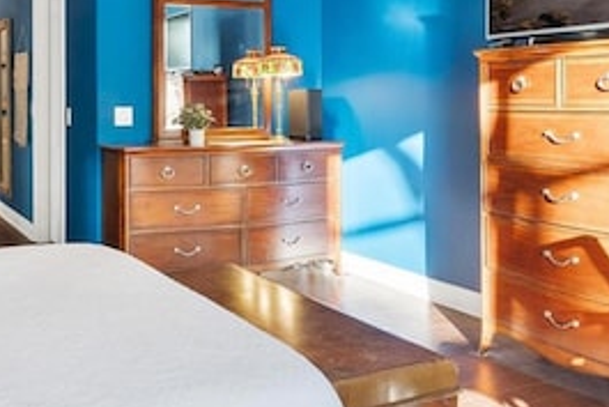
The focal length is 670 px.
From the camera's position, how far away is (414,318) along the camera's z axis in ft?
12.6

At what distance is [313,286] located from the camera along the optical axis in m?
4.33

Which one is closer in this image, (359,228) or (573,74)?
(573,74)

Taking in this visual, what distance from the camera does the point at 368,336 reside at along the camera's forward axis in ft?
5.95

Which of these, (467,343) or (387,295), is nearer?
(467,343)

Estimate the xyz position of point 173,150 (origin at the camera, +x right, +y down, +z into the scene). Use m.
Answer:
(-0.76, -0.30, 3.75)

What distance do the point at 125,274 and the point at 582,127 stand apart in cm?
188

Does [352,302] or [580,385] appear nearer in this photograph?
[580,385]

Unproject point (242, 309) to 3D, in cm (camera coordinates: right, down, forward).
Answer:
(-19, 29, 193)

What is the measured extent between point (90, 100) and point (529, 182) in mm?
2531

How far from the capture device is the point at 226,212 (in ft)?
13.0

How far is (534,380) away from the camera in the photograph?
3171 mm

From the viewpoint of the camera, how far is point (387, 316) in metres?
3.86

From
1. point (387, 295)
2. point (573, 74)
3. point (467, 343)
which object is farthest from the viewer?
point (387, 295)

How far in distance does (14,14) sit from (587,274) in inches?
191

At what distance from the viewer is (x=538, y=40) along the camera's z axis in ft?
11.0

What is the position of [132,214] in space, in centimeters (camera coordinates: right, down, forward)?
(-98, 6, 369)

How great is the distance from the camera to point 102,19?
3.85 m

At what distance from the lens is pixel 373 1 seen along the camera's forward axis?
14.0ft

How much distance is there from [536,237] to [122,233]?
2.07 meters

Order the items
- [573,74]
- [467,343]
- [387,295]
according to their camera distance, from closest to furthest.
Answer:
[573,74] → [467,343] → [387,295]

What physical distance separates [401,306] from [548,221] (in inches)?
48.5

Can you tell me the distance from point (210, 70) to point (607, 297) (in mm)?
2539
